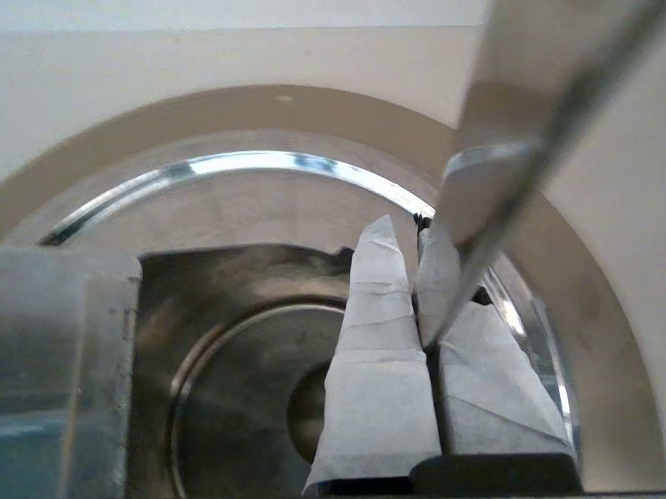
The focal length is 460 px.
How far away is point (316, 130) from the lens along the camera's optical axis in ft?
0.695

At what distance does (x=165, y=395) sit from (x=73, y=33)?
0.183m

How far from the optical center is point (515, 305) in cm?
18.7

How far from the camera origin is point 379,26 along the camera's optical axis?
9.21 inches

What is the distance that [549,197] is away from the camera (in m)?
0.205

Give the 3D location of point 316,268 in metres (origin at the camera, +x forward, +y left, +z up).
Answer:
(0.198, 0.006, -0.008)

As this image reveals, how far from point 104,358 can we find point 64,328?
19mm

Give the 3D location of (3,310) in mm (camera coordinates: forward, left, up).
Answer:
(180, 121, -22)

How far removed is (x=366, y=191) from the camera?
0.205 meters

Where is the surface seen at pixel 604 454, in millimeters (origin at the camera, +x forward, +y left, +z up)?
(169, -106, -80)

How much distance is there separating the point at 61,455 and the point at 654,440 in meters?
0.221

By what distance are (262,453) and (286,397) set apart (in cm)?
2.3

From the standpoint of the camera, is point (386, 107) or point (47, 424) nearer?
point (47, 424)

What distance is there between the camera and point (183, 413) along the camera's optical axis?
7.37 inches

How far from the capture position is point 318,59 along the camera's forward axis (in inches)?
9.00

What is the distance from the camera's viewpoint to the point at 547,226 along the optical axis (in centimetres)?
19.8

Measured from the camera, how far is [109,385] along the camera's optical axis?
178mm

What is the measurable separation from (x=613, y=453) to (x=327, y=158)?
169 millimetres

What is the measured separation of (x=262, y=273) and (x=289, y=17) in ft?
0.426
